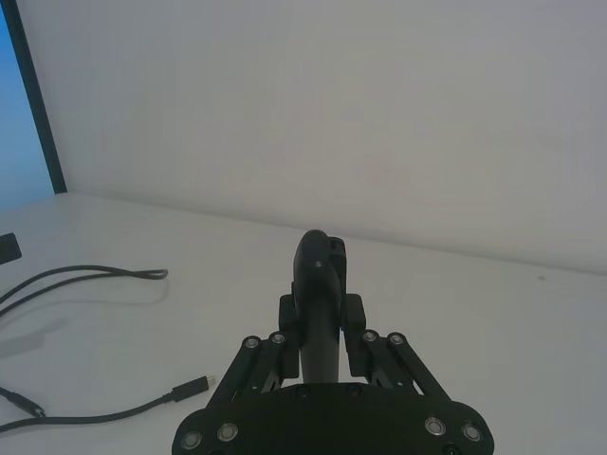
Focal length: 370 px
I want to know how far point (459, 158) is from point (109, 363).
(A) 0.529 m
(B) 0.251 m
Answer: (A)
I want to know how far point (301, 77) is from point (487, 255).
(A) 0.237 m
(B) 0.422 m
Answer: (B)
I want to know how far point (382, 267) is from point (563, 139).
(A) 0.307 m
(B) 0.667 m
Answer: (A)
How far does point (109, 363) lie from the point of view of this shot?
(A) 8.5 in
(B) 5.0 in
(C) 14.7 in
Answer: (C)
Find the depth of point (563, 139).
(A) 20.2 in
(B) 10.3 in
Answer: (A)
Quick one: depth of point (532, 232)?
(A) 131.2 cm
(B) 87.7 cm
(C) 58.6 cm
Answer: (C)
